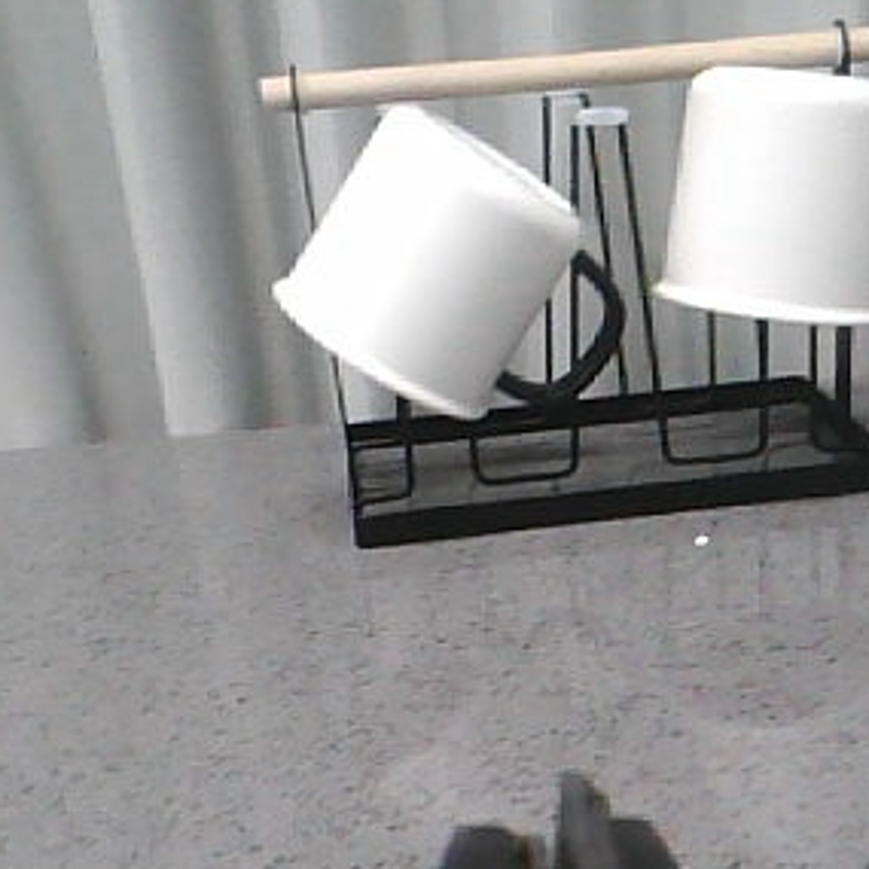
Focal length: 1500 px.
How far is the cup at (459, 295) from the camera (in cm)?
53.0
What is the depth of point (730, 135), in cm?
53.7
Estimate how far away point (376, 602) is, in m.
0.55
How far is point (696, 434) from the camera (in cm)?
68.2
